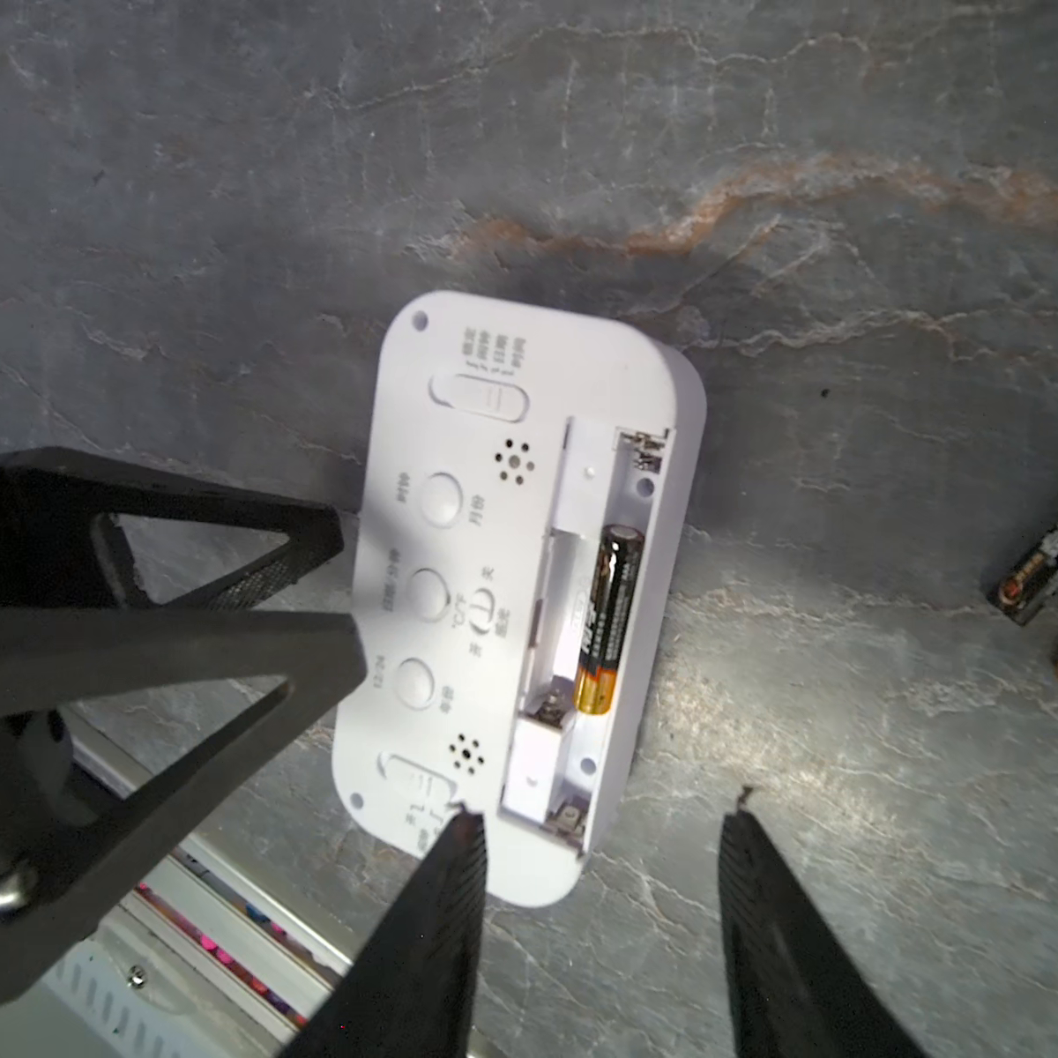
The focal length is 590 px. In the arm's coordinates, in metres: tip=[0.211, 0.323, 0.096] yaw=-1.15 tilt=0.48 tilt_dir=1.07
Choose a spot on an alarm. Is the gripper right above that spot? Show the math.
Alarm: at (469, 549)
Going straight down, the gripper lands at: (685, 671)
Error right in the picture ≈ -0.045 m
Error up in the picture ≈ 0.038 m
Picture right, in the arm's axes = (cos(yaw), sin(yaw)) = (cos(-1.15), sin(-1.15)) = (0.408, -0.913)
Picture up, in the arm's axes = (-sin(yaw), cos(yaw)) = (0.913, 0.408)
Move = error right × picture right + error up × picture up = -0.045 × (0.408, -0.913) + 0.038 × (0.913, 0.408) = (0.016, 0.057) m
New position = tip + move = (0.211, 0.323) + (0.016, 0.057) = (0.227, 0.380) m
Length of the move = √(0.016² + 0.057²) = 0.059 m
Lined up (within 0.02 m)? 0.059 ≥ 0.02, so no
